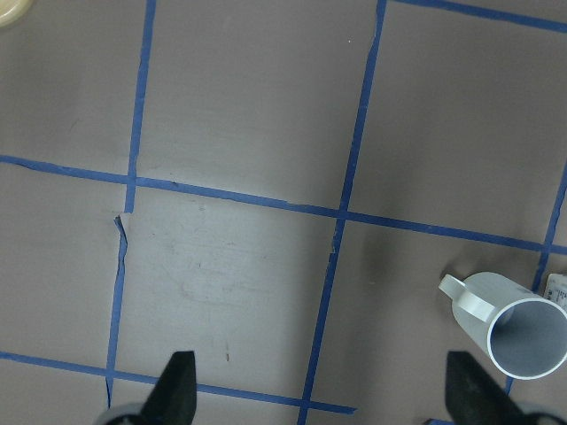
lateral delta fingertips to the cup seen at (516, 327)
Right 24.5 centimetres.
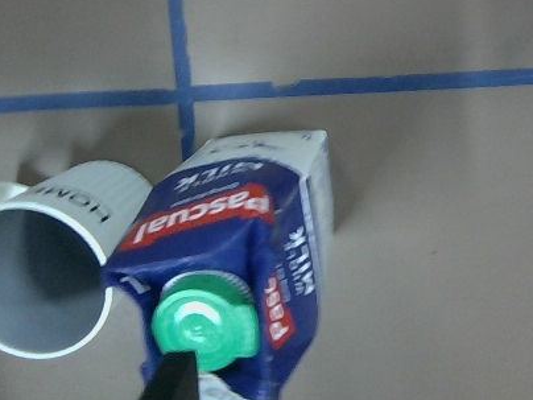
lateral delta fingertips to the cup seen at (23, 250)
Left 19.2 centimetres.
